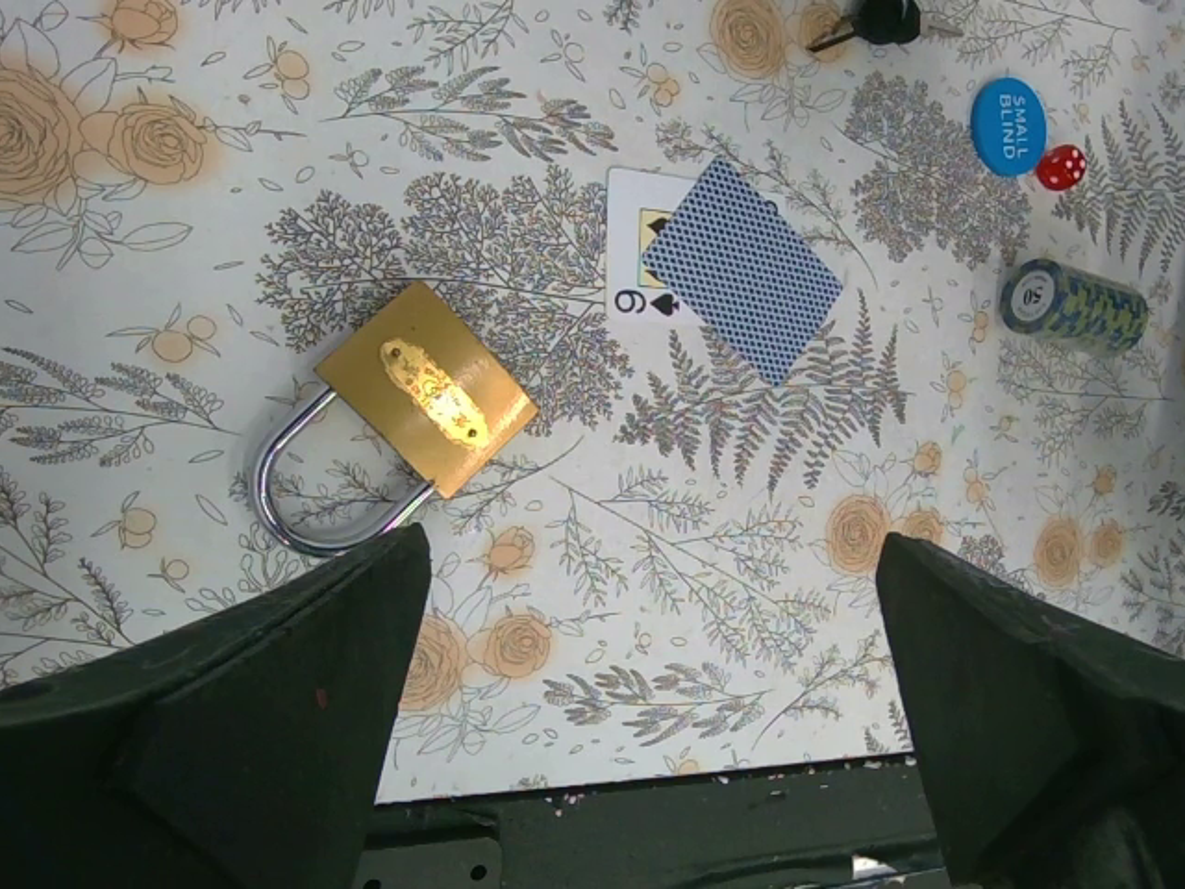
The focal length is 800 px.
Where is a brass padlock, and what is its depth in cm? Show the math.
Pixel: (419, 378)
Endpoints: (275, 534), (479, 340)
Size in pixels = √((479 − 275)² + (534 − 340)²) = 282 px
True size ≈ 10.0 cm
Distance = focal length × true size ÷ size in pixels = 800 × 10.0 ÷ 282 = 28.4 cm
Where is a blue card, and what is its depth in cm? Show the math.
Pixel: (730, 258)
Endpoints: (677, 208), (814, 333)
Size in pixels = √((814 − 677)² + (333 − 208)²) = 185 px
True size ≈ 8.7 cm
Distance = focal length × true size ÷ size in pixels = 800 × 8.7 ÷ 185 = 37.6 cm
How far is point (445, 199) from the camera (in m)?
0.301
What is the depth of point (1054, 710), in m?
0.084
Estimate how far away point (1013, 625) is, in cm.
9.6
